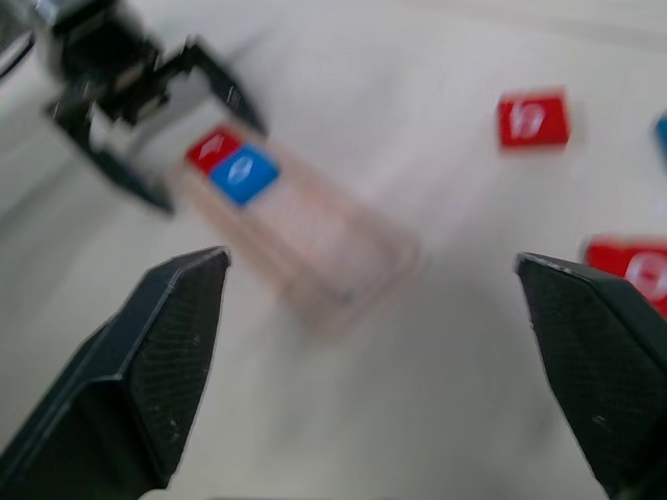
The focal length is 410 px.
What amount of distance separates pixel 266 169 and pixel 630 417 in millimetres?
201

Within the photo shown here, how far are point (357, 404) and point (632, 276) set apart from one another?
0.10 m

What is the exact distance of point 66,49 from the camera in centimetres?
22.1

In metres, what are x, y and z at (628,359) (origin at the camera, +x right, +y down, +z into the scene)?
(0.047, 0.017, 0.064)

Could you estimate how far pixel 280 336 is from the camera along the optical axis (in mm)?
175

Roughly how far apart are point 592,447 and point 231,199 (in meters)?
0.20

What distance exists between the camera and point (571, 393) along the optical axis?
0.08 m

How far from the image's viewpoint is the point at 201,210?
0.756 ft

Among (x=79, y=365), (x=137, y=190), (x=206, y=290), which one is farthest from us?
(x=137, y=190)

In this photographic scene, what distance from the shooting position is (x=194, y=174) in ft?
0.81

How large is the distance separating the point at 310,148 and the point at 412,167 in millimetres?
61

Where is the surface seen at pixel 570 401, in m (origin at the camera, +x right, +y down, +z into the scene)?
(0.047, 0.029, 0.078)

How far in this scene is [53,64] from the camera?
233 millimetres

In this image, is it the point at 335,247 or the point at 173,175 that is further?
the point at 173,175

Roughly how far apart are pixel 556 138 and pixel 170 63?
22.6 centimetres

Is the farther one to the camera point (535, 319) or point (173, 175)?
point (173, 175)

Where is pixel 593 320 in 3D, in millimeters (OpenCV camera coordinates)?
(47, 13, 72)

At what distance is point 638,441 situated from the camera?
61 millimetres

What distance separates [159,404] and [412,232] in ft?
0.46

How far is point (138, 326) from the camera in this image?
0.06m

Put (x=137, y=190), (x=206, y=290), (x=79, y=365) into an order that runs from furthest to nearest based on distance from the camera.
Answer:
(x=137, y=190) > (x=206, y=290) > (x=79, y=365)

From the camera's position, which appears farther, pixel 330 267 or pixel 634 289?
pixel 330 267

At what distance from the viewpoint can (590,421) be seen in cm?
7.3
